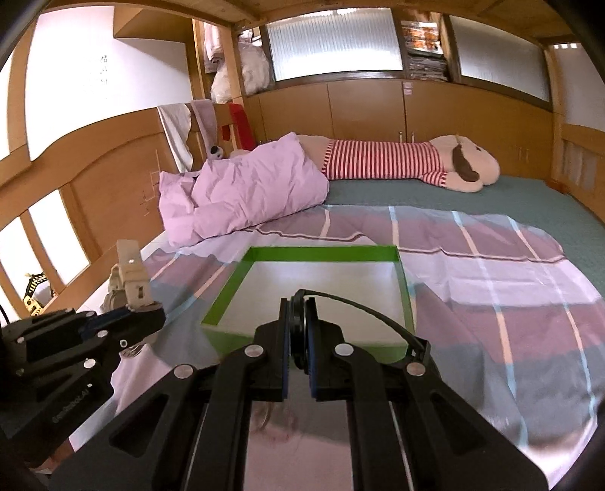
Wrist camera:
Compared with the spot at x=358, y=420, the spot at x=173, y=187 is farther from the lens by 61.7 cm.
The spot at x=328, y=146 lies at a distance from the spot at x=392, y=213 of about 49.6 cm.
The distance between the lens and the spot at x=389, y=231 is 56.0 cm.
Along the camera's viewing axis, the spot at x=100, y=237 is 47.6 cm out.
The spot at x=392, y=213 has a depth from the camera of 63.3 cm.
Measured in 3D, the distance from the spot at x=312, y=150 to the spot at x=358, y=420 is 101.9 cm.
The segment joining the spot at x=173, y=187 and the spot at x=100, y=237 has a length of 29.0 cm.
